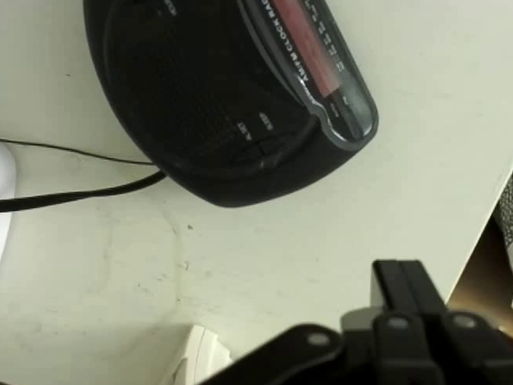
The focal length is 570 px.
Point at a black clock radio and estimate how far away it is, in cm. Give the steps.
Pixel: (241, 101)
Endpoints: (115, 111), (327, 8)
Span in the image = √((327 − 115)² + (111 − 8)²) = 236 px
Physical span ≈ 10.8 cm
Distance = focal length × physical span ÷ span in the image = 570 × 10.8 ÷ 236 = 26.1 cm
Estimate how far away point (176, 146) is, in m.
0.259
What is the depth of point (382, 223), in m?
0.321
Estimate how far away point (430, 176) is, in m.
0.310
